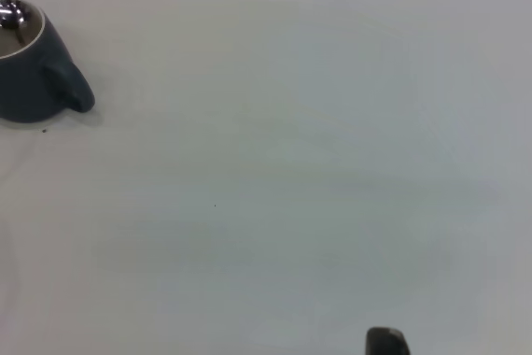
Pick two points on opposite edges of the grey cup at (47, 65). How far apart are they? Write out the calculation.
Real span ≈ 9.5 cm
Endpoints: (47, 17), (47, 119)
Apparent span = 119 - 17 = 102 px
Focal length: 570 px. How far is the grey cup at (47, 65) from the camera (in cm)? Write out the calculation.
Depth = focal length · real span / apparent span = 570 · 9.5 / 102 = 53.1 cm
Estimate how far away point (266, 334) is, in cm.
46.5
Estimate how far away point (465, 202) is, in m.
0.529
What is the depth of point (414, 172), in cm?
54.2
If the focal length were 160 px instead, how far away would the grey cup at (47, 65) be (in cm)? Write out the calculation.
Depth = focal length · real span / apparent span = 160 · 9.5 / 102 = 14.9 cm
